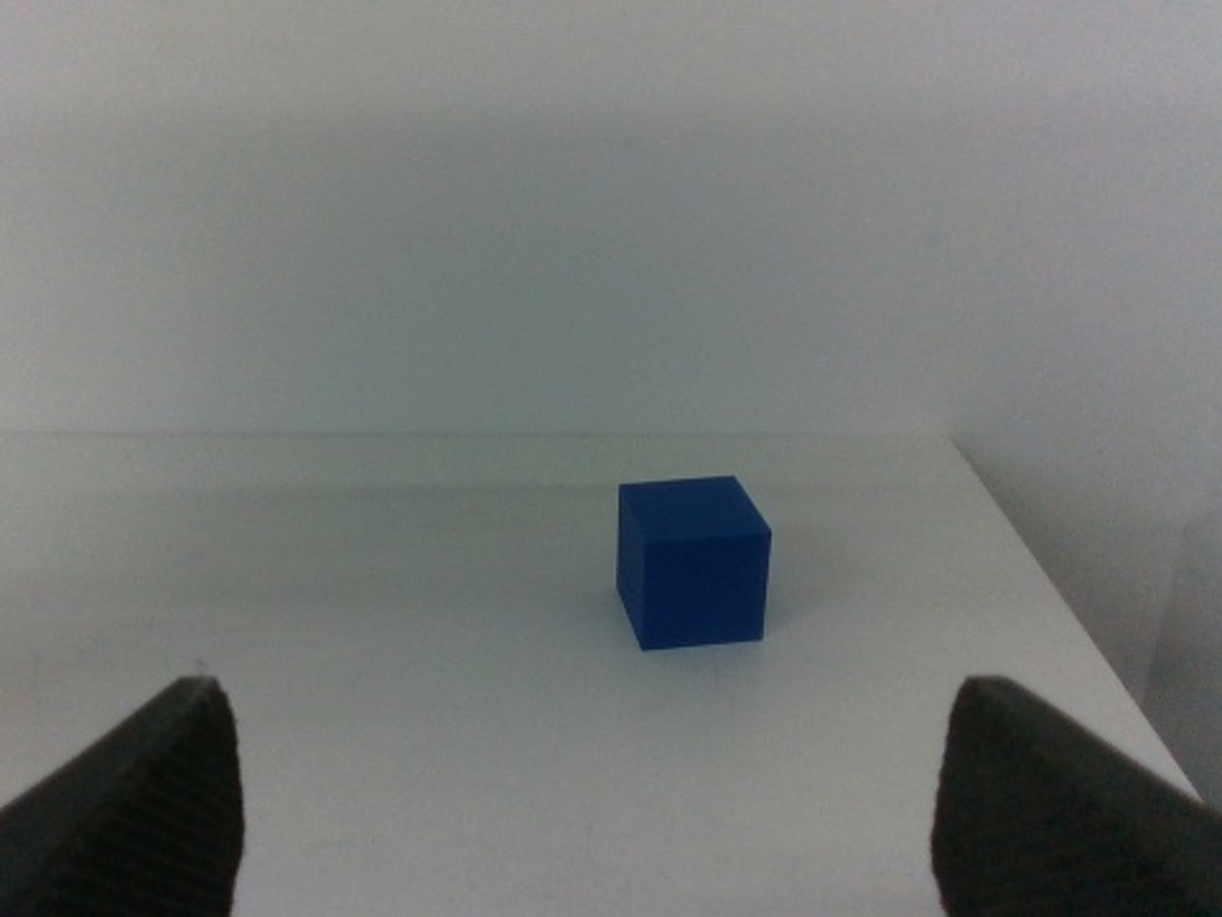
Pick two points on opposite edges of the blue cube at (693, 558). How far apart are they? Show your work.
Actual span ≈ 6.8 cm
Edges: (693, 480), (693, 645)
Span in pixels = 645 − 480 = 165 px
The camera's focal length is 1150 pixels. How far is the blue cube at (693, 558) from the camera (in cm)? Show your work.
Depth = focal length × actual span ÷ span in pixels = 1150 × 6.8 ÷ 165 = 47.4 cm
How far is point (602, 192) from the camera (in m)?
0.591
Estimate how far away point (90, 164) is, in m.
0.593
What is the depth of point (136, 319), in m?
0.630
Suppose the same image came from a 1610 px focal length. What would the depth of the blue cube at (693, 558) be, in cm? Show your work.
Depth = focal length × actual span ÷ span in pixels = 1610 × 6.8 ÷ 165 = 66.4 cm
